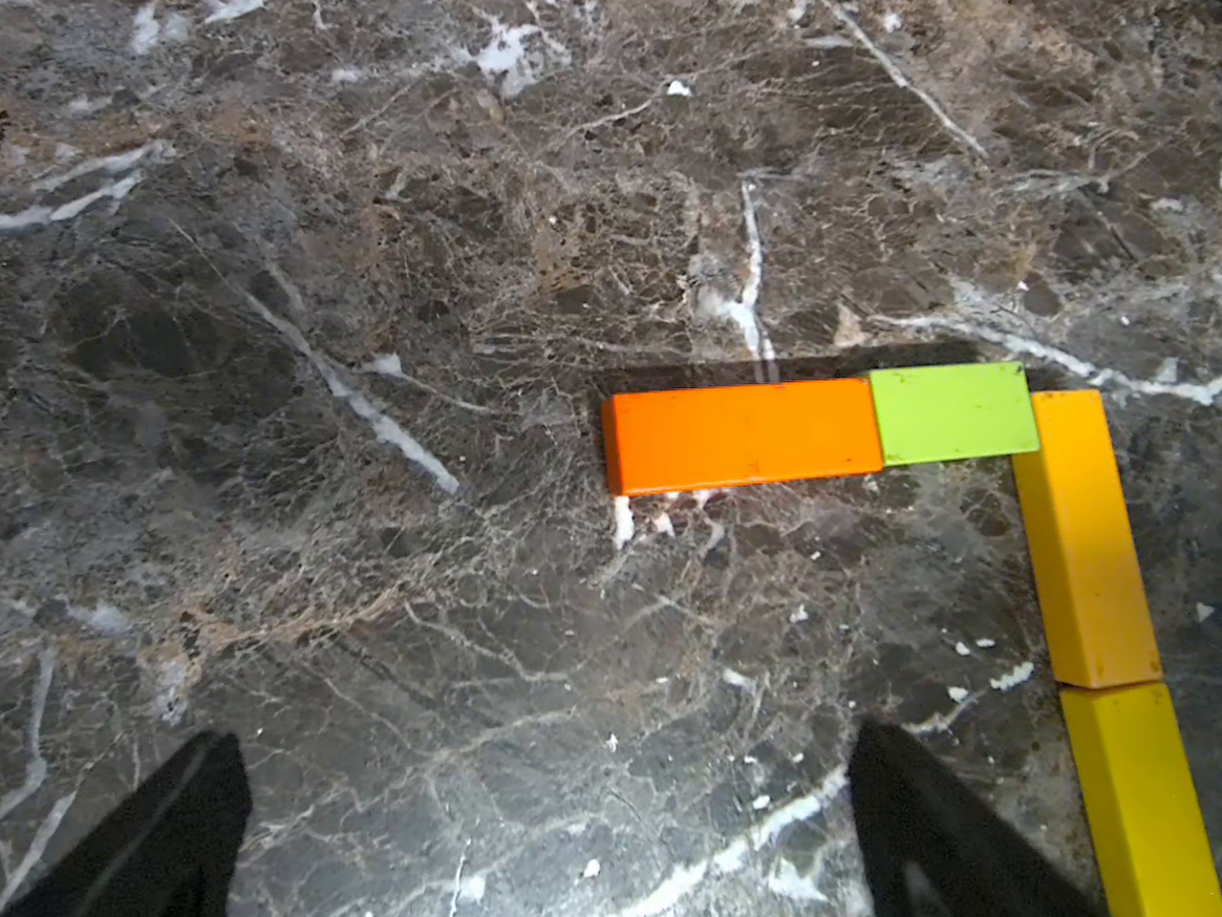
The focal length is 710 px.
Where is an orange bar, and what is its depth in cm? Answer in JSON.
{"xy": [733, 435], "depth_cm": 22.0}
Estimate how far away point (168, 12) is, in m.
0.229
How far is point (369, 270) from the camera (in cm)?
22.4
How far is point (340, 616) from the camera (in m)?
0.201
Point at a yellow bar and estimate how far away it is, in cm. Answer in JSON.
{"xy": [1153, 851], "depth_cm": 21.8}
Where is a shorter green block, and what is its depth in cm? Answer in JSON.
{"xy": [957, 409], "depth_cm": 23.7}
